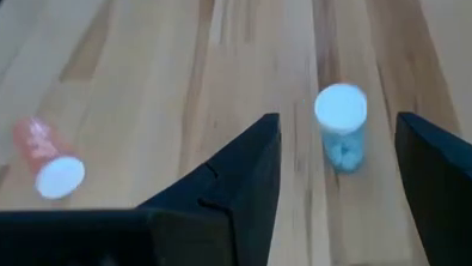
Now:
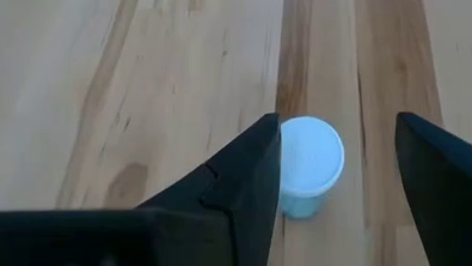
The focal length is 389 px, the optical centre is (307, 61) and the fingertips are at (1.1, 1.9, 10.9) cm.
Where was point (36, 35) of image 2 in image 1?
[142, 75]
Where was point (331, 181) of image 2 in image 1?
[363, 119]
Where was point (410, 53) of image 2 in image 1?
[416, 47]
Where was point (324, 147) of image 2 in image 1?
[353, 103]
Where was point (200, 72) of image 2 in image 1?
[260, 81]
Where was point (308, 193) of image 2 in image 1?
[347, 129]
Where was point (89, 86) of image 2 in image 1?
[184, 104]
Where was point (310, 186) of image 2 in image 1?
[347, 124]
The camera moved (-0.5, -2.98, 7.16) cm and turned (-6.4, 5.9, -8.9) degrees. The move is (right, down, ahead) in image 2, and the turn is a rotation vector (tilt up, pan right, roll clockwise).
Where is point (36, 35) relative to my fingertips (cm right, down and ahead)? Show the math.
Match in image 1: (142, 75)
Lens distortion: small
Corrected for the turn = (142, 75) rotated by (6.4, -5.9, 8.9) degrees = (95, 1)
Shift in x = 95 − 36 = 59 px
Pixels from centre = 95 − 307 = -212 px
Depth = (focal length × move right − pixels from centre × move ahead) ÷ shift = (389 × (-0.5) − (-212) × 7.16) ÷ 59 = (-194.5 − (-1517.92)) ÷ 59 = 1323.42 ÷ 59 = 22.4 cm
Right of the camera ≈ -15.8 cm
Down from the camera ≈ -1.5 cm
Offset = (right, down, depth) − fingertips = (-15.8, -1.5, 22.4) − (1.1, 1.9, 10.9) = (-16.9, -3.4, 11.5) cm
Is that point where the fingertips would close? no
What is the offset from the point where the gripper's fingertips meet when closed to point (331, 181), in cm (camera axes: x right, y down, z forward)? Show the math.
Match in image 1: (363, 119)
Lens distortion: small
Corrected for the turn = (363, 119) rotated by (6.4, -5.9, 8.9) degrees = (316, 80)
Shift in y = 80 − 181 = -101 px
Pixels from centre = 80 − 61 = 19 px
Depth = (focal length × move down − pixels from centre × move ahead) ÷ shift = (389 × (-2.98) − 19 × 7.16) ÷ (-101) = (-1159.22 − 136.04) ÷ (-101) = -1295.26 ÷ (-101) = 12.8 cm
Right of the camera = (x − centre x) × depth ÷ focal length = (331 − 307) × 12.8 ÷ 389 = 0.8 cm
Down from the camera = (y − centre y) × depth ÷ focal length = (181 − 61) × 12.8 ÷ 389 = 3.9 cm
Offset = (right, down, depth) − fingertips = (0.8, 3.9, 12.8) − (1.1, 1.9, 10.9) = (-0.3, 2.0, 1.9) cm
Is that point where the fingertips would close? no
